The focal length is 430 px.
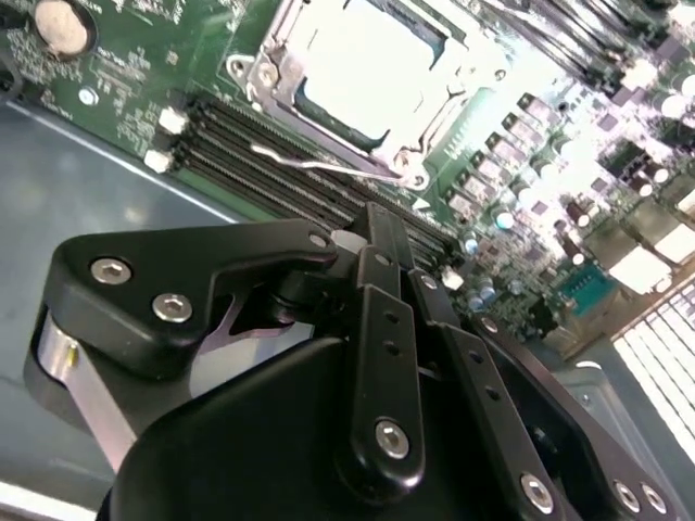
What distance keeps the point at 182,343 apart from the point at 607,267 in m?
0.195

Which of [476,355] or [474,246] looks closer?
[476,355]

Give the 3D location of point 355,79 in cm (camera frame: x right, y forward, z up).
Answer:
(0.4, 17.5, 7.2)

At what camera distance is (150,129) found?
0.652ft

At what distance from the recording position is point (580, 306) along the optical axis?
0.230 meters

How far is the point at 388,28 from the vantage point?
0.538ft

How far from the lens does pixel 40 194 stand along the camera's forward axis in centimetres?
17.3

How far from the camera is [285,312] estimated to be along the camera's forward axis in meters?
0.111

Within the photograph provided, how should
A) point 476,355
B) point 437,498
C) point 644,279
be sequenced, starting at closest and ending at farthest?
1. point 437,498
2. point 476,355
3. point 644,279

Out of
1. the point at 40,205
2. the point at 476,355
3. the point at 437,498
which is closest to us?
the point at 437,498

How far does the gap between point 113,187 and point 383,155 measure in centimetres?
12.0

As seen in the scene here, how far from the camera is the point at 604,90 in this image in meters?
0.167

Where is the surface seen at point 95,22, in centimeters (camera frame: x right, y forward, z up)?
(-10.3, 17.5, 9.7)

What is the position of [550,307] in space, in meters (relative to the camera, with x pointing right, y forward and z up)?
(0.111, 0.232, -0.027)

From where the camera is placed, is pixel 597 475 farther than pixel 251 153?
No

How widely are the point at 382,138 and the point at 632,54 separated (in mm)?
100

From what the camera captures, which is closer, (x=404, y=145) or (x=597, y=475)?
(x=597, y=475)

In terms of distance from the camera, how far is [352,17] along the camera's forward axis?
163mm

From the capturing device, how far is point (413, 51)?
168 mm

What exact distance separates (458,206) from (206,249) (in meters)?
0.142

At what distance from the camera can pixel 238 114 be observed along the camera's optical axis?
191mm

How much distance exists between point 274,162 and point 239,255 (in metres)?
0.116

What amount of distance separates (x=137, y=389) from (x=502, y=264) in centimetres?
19.9
